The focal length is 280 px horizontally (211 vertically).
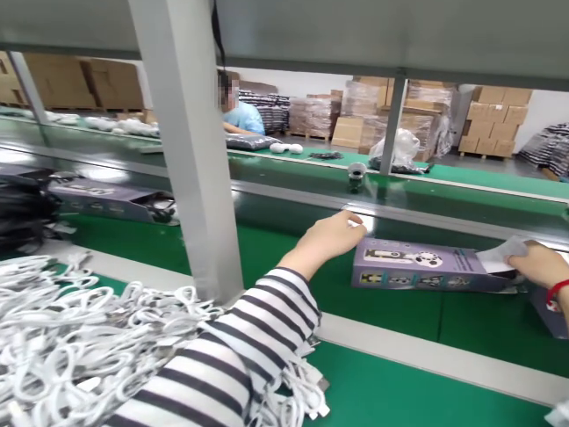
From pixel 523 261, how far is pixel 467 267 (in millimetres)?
80

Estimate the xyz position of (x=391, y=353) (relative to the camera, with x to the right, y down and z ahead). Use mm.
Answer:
(120, 210, 312)

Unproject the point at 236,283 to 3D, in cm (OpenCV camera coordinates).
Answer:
(-5.3, 11.8, 41.6)

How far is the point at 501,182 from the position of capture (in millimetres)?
884

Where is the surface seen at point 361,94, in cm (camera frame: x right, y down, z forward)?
(146.1, -316.5, 513.5)

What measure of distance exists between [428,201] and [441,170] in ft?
1.075

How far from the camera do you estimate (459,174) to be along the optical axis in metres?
0.981

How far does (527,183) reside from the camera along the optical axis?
868 millimetres

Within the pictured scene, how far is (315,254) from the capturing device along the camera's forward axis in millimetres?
316

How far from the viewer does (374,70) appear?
33.17 inches

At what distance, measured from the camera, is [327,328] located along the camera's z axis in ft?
1.206

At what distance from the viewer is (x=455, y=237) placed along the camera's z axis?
0.762 metres

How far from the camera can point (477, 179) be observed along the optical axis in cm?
91.6

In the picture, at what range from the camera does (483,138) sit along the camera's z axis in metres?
4.229
